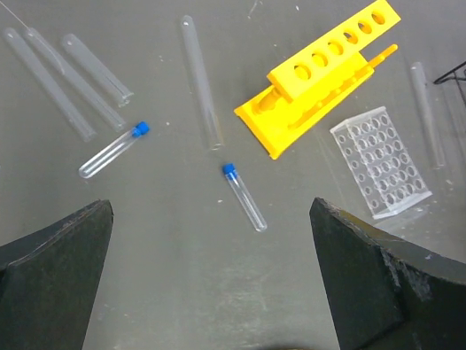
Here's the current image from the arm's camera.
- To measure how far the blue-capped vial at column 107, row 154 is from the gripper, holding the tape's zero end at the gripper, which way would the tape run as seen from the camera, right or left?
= left
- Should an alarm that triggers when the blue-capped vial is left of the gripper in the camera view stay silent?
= no
